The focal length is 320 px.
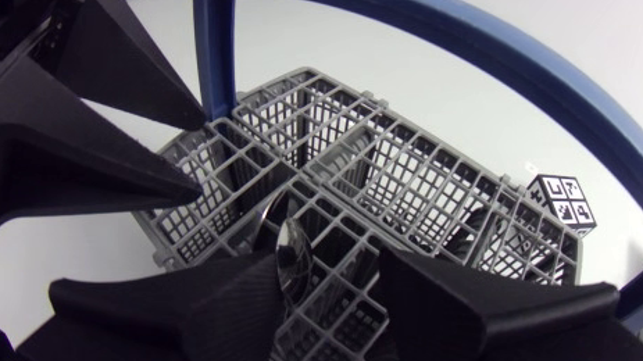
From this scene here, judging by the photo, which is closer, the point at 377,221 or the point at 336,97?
the point at 377,221

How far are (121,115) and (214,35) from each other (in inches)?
11.82

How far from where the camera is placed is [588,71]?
39.6 cm

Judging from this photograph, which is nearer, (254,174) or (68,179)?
(68,179)

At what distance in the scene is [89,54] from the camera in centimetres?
9.9

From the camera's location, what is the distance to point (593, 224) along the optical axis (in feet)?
0.708

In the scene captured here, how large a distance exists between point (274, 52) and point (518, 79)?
0.440m

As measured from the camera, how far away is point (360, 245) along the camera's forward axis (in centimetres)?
15.7

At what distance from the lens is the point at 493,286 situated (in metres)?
0.064

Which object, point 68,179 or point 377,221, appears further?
point 377,221

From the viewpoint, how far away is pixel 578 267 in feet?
0.409

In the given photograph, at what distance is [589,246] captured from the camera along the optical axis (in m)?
0.266

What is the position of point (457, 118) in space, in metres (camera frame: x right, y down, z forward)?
(0.176, -0.080, 0.378)

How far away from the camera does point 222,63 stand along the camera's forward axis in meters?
0.144

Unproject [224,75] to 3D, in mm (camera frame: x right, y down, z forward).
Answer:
(-50, -53, 151)

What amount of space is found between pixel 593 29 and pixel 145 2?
3.135ft

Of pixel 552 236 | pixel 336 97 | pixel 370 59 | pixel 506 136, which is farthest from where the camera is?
pixel 370 59

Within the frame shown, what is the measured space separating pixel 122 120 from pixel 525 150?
52.2cm

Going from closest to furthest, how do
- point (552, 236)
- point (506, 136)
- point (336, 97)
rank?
1. point (552, 236)
2. point (336, 97)
3. point (506, 136)

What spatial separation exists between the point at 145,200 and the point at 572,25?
633mm

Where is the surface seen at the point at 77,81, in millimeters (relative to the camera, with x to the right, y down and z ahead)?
(-112, -43, 106)

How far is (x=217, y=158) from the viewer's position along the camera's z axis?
0.558ft

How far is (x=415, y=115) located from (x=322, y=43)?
7.98 inches
